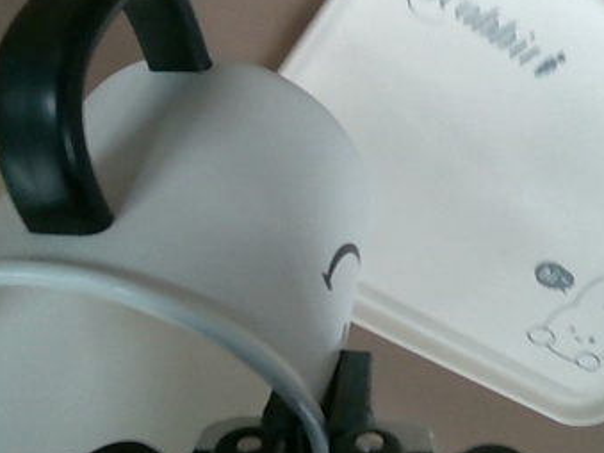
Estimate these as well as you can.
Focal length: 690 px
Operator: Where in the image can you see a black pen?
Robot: Black pen not visible
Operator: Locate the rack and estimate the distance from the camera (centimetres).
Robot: Rack not visible
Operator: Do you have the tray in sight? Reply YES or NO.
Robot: YES
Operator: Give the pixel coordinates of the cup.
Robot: 196,234
